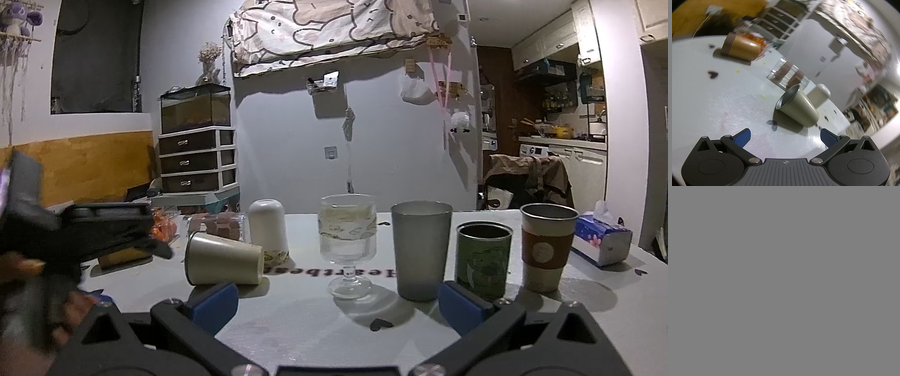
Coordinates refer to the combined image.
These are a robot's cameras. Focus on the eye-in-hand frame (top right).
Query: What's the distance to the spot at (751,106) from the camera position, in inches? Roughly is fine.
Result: Around 9in.
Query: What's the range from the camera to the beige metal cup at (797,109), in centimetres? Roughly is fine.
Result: 25cm, roughly.
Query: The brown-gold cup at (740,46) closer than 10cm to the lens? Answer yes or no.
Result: no
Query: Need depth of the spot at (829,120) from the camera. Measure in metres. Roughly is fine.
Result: Depth: 0.44m.
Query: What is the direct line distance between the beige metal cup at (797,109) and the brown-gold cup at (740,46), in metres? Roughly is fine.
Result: 0.25m or so.
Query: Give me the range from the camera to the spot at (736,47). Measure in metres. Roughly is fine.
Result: Around 0.26m.
